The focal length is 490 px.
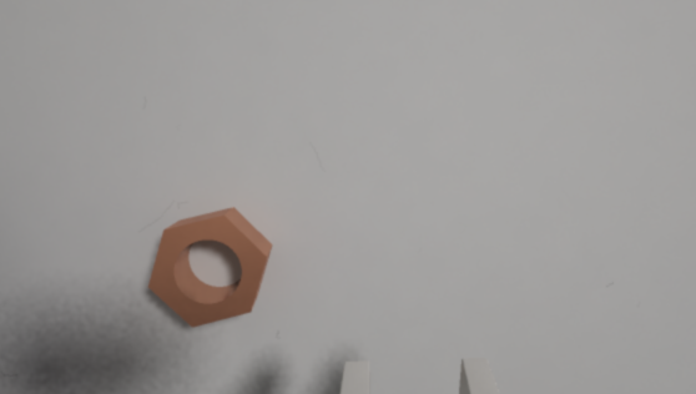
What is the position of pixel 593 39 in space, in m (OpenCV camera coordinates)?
(0.105, -0.068, 0.203)

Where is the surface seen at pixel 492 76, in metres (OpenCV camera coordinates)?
(0.061, -0.051, 0.203)

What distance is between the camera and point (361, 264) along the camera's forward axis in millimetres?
211

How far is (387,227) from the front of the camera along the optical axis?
21.0 cm

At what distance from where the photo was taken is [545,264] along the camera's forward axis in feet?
0.706

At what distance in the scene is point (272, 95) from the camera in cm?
20.0

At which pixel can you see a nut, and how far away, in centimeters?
[192, 289], 19.6 centimeters

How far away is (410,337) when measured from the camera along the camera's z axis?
217 millimetres

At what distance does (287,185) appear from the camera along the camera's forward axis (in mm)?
205

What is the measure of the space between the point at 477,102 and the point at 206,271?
0.133 metres

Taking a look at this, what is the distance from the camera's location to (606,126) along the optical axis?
20.8cm

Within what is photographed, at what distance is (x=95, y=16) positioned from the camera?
0.193m
